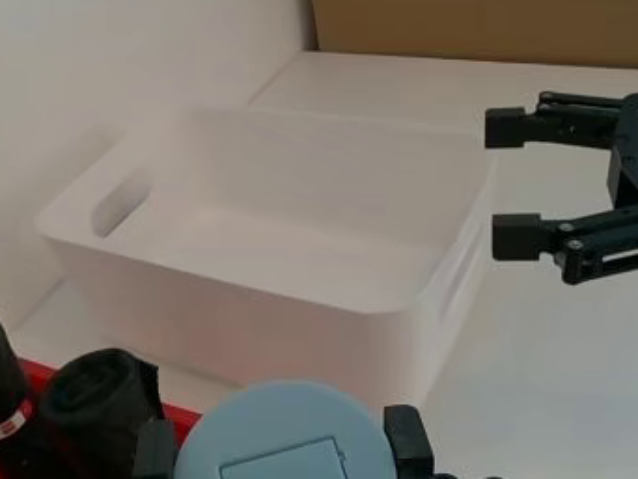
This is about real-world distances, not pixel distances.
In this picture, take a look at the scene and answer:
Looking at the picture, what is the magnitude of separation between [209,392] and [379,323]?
0.554 ft

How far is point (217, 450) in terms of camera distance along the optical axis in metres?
0.17

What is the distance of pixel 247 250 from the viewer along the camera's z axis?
64.4cm

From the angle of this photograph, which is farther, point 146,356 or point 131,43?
point 131,43

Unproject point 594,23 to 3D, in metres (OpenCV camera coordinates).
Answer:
(0.286, -0.227, 0.784)

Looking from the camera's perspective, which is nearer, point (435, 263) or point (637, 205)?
point (637, 205)

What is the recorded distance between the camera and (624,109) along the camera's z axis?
0.32 m

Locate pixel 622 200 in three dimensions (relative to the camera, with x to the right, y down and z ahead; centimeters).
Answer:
(11.9, -1.6, 30.2)

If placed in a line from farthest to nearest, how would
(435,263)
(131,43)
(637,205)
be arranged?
(131,43) > (435,263) > (637,205)

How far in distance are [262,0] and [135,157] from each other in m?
0.35

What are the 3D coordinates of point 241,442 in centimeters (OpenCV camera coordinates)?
(-1.8, 4.7, 17.2)

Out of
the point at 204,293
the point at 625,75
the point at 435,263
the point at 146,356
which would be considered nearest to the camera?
the point at 204,293

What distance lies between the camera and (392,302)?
0.57 m

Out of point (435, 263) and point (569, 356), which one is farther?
point (435, 263)

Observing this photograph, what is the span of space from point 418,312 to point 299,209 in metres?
0.25

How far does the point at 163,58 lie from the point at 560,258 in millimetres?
540

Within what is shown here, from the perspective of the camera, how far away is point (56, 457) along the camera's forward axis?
438mm

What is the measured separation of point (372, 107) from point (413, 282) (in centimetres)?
29.3

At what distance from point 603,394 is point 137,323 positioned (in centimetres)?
31.7

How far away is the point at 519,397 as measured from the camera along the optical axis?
1.621 feet

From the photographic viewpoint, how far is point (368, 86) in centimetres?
85.9

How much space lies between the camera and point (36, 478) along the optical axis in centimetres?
43.3

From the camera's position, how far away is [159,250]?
0.65 metres
